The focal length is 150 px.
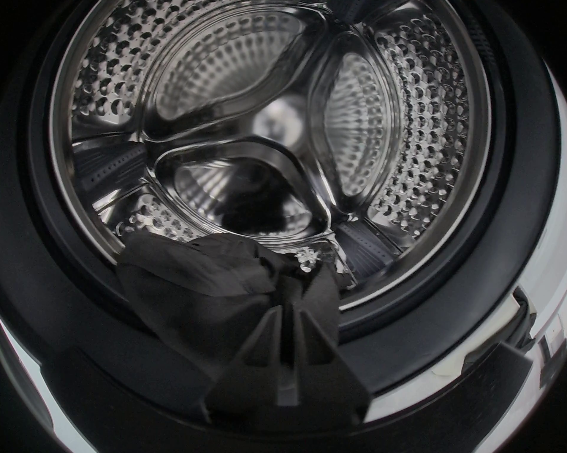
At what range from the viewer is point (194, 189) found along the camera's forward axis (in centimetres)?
26.7

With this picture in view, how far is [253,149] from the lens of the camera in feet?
0.734

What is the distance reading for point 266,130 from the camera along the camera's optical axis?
0.693 feet

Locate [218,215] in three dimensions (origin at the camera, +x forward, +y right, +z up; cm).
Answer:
(31.2, -13.7, 2.4)

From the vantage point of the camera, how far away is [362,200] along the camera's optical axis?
0.322 m

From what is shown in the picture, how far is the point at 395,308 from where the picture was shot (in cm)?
10.2

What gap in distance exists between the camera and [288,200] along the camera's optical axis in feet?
0.984

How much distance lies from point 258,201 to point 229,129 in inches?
5.60

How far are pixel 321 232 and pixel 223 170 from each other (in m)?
0.239

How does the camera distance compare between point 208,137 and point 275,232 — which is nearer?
point 208,137

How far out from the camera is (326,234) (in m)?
0.341

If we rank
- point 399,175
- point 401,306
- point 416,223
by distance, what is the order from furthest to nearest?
point 399,175 → point 416,223 → point 401,306

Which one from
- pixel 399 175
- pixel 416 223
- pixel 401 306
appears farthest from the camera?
pixel 399 175

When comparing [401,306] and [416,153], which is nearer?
[401,306]

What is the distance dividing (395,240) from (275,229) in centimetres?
23.9

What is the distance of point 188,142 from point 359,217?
1.213ft

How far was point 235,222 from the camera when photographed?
0.325 meters

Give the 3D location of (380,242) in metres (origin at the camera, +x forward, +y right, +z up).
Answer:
(0.234, 0.164, -0.027)

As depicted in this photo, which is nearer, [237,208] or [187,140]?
[187,140]

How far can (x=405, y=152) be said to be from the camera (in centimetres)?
23.7

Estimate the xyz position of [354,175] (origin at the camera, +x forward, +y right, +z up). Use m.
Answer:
(0.299, 0.150, 0.107)

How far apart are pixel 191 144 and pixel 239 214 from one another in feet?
0.533

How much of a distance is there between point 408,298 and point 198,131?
0.339 m
